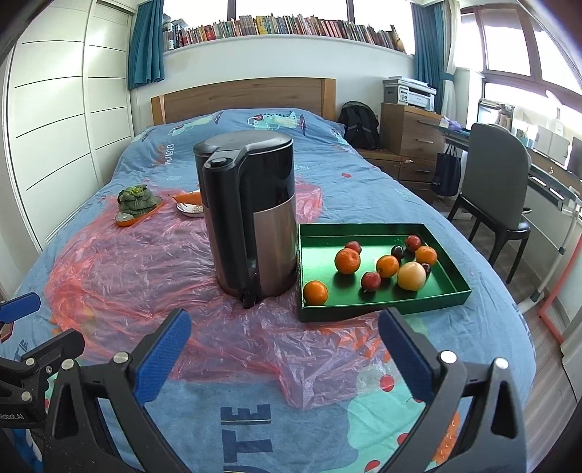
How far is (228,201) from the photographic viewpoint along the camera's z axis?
189 mm

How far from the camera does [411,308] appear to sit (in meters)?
0.29

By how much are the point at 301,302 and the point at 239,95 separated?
1782 mm

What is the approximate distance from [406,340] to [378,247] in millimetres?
385

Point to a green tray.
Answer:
[382, 306]

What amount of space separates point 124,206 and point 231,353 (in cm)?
56.1

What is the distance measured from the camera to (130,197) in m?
0.54

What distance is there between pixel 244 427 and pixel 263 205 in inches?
10.32

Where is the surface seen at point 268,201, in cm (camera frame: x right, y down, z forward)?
(-1.9, -5.1, 26.2)

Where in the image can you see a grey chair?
(498, 189)

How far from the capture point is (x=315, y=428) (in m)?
0.18

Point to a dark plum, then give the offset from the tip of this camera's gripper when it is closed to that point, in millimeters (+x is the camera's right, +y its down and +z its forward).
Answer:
(397, 252), offset (214, -21, 260)

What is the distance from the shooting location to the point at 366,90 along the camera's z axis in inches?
60.03

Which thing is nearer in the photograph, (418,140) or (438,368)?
(438,368)

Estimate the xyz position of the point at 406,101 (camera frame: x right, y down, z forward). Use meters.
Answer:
(0.997, -1.159, 1.346)

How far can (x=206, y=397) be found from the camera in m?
0.21

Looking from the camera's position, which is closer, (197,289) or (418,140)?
(197,289)

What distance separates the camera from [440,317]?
0.903 feet

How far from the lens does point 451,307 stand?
28.8cm

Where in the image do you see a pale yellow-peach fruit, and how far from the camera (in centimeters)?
(411,275), 32.1 centimeters

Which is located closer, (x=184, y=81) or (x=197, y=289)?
(x=197, y=289)
